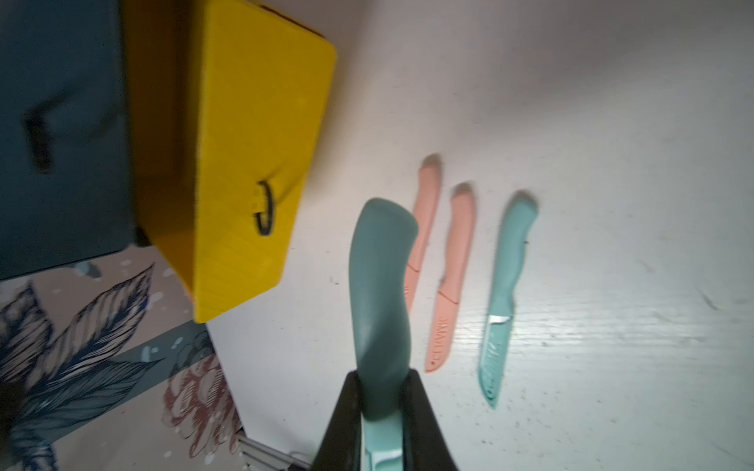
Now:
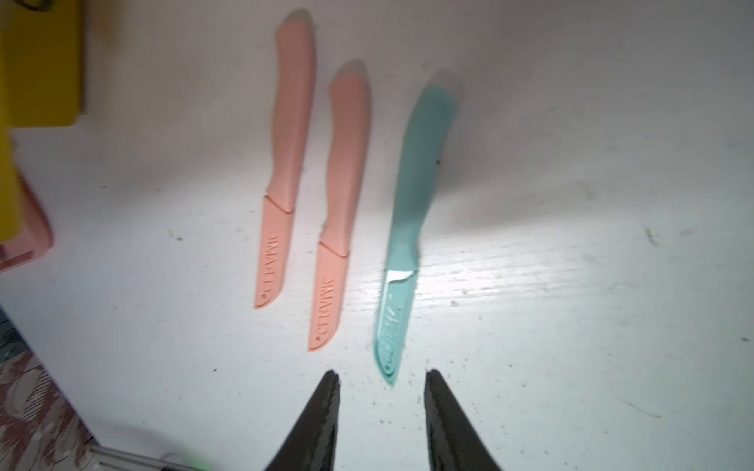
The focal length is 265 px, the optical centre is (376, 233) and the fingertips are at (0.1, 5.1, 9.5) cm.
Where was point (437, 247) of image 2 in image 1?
[528, 300]
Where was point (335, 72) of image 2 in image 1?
[454, 188]
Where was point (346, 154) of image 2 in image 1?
[460, 236]
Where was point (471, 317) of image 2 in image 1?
[560, 356]
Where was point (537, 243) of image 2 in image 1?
[611, 302]
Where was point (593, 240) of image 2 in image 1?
[659, 302]
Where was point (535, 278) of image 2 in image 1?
[612, 329]
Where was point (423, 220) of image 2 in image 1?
[517, 280]
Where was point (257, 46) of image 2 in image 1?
[404, 173]
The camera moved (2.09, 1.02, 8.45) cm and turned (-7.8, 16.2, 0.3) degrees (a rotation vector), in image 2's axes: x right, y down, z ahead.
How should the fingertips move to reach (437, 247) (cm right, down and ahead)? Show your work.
In image 1: (528, 300)
Lens distortion: small, but non-square pixels can throw off triangulation
Depth ≈ 14.2 cm
Right of the camera = (x - centre x) · depth / focal length = (437 - 376) · 14.2 / 265 = 3.3 cm
Down from the camera = (y - centre y) · depth / focal length = (247 - 233) · 14.2 / 265 = 0.8 cm
From the fingertips = (right, down, depth) - fingertips = (3.3, 0.8, 14.2) - (0.1, 5.1, 9.5) = (3.2, -4.3, 4.7) cm
Would closing now pinch that exact spot? no
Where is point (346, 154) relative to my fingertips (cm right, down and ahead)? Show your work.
In image 1: (460, 236)
Lens distortion: small, but non-square pixels can throw off triangulation
Depth ≈ 13.7 cm
Right of the camera ≈ -1.5 cm
Down from the camera ≈ -3.8 cm
From the fingertips = (right, down, depth) - fingertips = (-1.5, -3.8, 13.7) - (0.1, 5.1, 9.5) = (-1.6, -8.9, 4.2) cm
Would closing now pinch that exact spot? no
